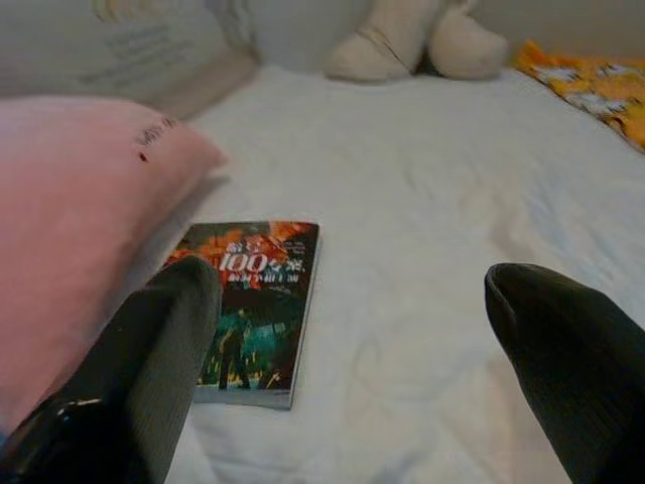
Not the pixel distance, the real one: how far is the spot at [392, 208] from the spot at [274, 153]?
245 millimetres
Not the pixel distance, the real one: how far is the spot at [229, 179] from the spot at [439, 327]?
366 millimetres
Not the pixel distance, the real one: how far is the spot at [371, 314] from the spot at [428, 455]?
125 millimetres
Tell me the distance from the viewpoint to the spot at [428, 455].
270 millimetres
